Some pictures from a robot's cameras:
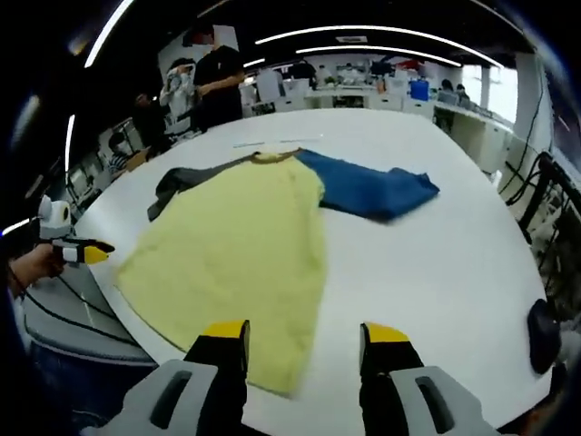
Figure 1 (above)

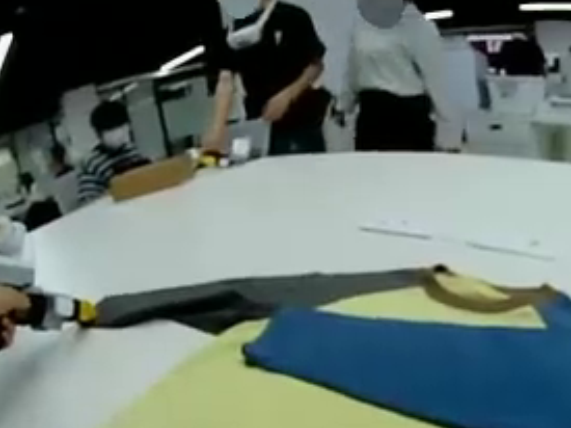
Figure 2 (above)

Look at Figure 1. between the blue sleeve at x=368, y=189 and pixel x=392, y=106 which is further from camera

pixel x=392, y=106

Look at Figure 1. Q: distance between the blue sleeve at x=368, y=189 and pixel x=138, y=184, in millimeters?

892

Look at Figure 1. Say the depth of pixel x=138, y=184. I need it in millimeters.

605

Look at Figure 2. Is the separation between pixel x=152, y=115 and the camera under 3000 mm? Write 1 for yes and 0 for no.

0

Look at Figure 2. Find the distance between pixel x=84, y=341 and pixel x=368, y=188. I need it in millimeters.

619

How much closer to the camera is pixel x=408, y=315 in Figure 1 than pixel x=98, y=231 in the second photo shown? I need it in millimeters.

1015

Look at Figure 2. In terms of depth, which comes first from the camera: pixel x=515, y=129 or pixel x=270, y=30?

pixel x=270, y=30

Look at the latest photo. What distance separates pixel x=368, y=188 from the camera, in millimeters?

899

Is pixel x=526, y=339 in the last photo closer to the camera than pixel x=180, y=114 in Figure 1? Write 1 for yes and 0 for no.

1

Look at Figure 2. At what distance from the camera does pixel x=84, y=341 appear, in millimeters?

488

